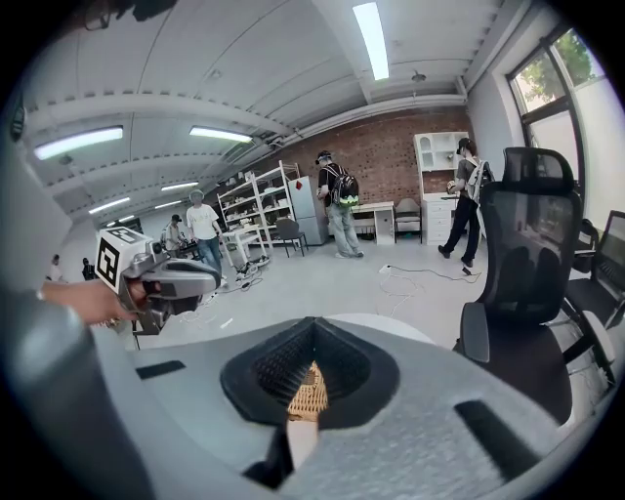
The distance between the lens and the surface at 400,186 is 2.55 m.
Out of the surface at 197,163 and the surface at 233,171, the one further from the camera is the surface at 233,171.
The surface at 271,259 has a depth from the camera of 3.10 m.
